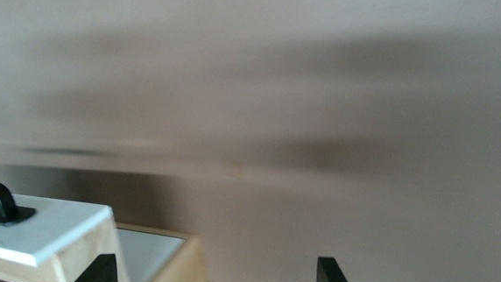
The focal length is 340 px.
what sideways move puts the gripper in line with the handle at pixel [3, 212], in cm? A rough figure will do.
Roughly 19 centimetres to the left.

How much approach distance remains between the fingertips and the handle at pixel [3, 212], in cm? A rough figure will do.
The handle at pixel [3, 212]: 12 centimetres.

